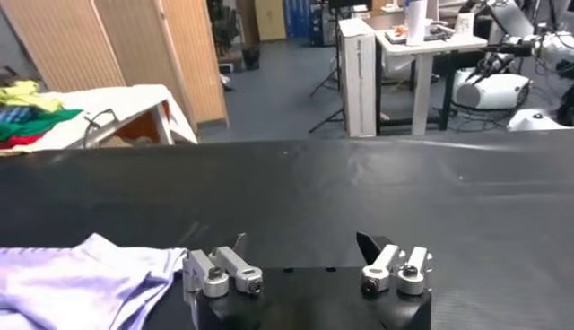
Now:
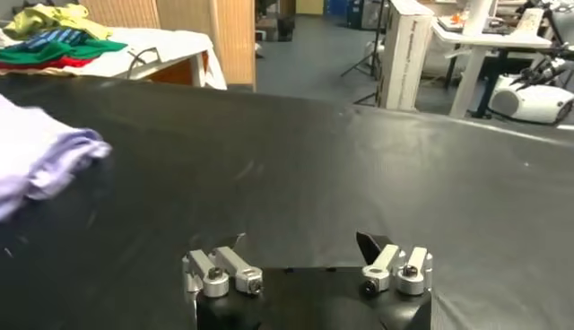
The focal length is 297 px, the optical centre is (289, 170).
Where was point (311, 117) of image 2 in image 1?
[258, 163]
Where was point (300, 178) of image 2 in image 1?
[244, 235]
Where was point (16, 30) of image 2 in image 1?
out of view
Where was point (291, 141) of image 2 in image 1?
[237, 193]
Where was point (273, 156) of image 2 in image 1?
[219, 213]
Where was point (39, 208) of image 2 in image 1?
out of view
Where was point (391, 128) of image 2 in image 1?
[335, 161]
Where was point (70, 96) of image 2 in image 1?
[19, 178]
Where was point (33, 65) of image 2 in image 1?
out of view
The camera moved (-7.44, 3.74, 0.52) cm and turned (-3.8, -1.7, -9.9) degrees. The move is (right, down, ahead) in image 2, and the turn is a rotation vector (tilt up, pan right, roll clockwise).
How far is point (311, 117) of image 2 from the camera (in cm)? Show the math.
Match in image 1: (258, 163)
Lens distortion: small
Without the rotation = (258, 163) rotated by (3.8, 1.7, 9.9) degrees = (270, 139)
Parallax in x = 270 - 311 = -41 px
Pixels from centre = 270 - 289 = -19 px
Depth = (focal length * move right - pixels from centre * move ahead) / parallax = (297 * (-7.44) - (-19) * 0.52) / (-41) = (-2209.68 - (-9.88)) / (-41) = -2199.8 / (-41) = 53.7 cm
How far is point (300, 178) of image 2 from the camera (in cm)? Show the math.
Match in image 1: (244, 235)
Lens distortion: small
Without the rotation = (244, 235) rotated by (3.8, 1.7, 9.9) degrees = (245, 207)
Parallax in x = 245 - 300 = -55 px
Pixels from centre = 245 - 289 = -44 px
Depth = (focal length * move right - pixels from centre * move ahead) / parallax = (297 * (-7.44) - (-44) * 0.52) / (-55) = (-2209.68 - (-22.88)) / (-55) = -2186.8 / (-55) = 39.8 cm
